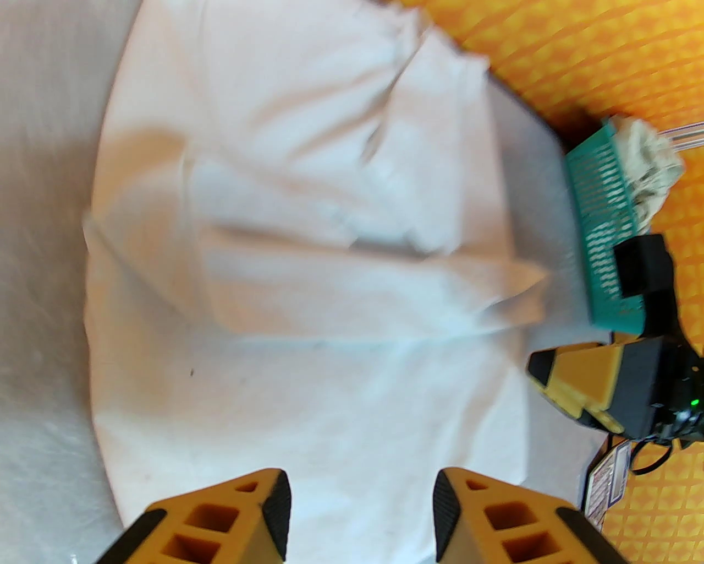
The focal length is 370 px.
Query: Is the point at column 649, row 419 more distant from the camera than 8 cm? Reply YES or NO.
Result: YES
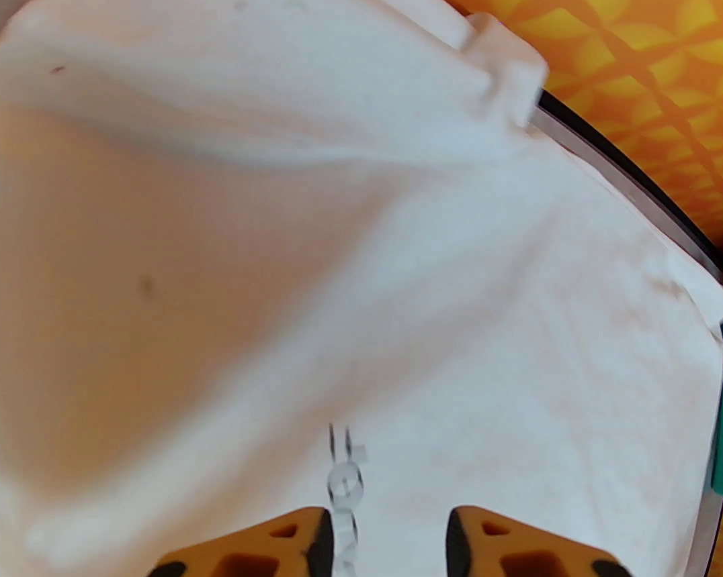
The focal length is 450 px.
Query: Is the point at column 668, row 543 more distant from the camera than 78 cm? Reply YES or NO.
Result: NO
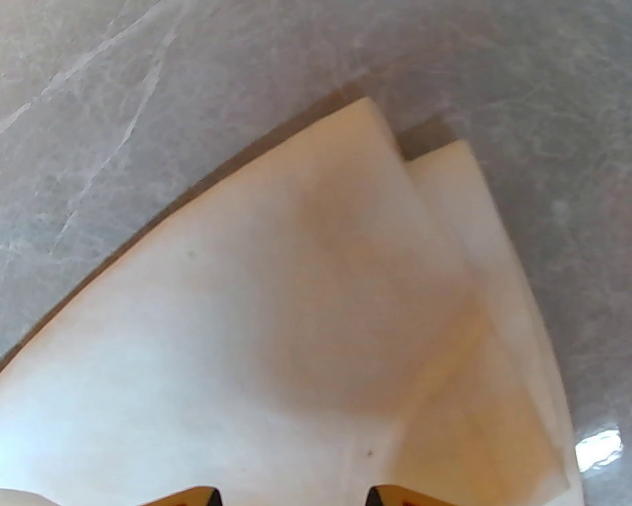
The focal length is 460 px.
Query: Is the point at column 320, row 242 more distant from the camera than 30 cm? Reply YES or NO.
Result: NO
